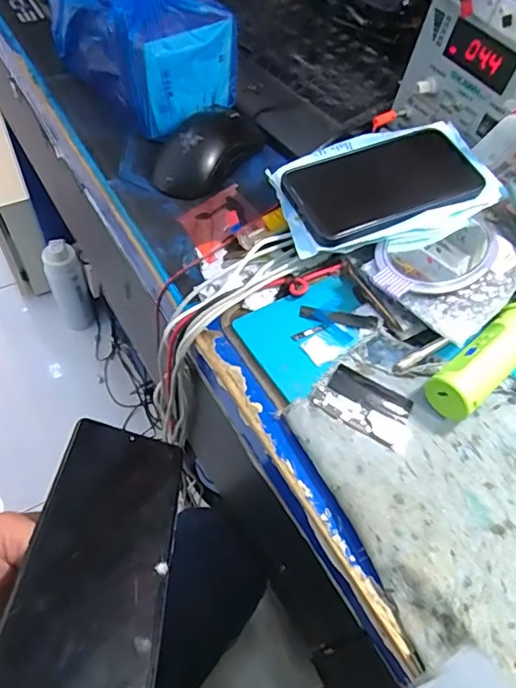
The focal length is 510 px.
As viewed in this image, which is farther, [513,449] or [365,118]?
[365,118]

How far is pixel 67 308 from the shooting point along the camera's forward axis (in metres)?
1.277

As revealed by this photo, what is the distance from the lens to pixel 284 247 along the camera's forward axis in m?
0.427

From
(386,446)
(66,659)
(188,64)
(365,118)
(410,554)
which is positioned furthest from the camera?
(365,118)

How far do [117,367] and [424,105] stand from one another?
37.72 inches

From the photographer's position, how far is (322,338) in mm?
391

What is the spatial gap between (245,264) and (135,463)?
0.178 m

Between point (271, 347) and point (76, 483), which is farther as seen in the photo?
point (271, 347)

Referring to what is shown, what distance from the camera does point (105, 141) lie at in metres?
0.523

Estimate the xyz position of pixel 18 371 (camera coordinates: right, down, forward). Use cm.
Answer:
(-64.7, 7.4, 138.5)

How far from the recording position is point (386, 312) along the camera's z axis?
0.398m

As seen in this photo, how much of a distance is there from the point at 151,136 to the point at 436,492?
0.419 meters

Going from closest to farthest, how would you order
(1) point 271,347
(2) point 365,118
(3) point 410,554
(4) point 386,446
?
(3) point 410,554 < (4) point 386,446 < (1) point 271,347 < (2) point 365,118

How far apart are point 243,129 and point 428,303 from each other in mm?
261

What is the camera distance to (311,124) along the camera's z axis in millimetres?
526

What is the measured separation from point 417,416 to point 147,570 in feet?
0.672

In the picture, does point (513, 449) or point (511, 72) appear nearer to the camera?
point (513, 449)

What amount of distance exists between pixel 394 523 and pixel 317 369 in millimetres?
117

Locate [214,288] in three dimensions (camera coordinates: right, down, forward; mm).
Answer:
(-35, -45, 412)

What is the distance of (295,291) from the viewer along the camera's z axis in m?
0.411

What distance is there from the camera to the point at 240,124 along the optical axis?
1.651ft

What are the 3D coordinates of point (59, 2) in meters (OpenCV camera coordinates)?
(-0.190, -0.326, 0.488)

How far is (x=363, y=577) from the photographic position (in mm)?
307
